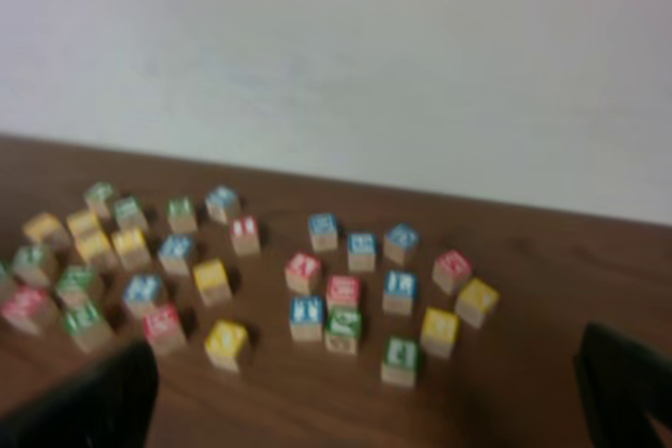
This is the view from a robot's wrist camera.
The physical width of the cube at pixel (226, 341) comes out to 4.0cm.
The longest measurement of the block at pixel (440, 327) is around 4.4cm.
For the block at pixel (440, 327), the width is 3.1cm.
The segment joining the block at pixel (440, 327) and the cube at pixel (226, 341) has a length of 20.1cm.
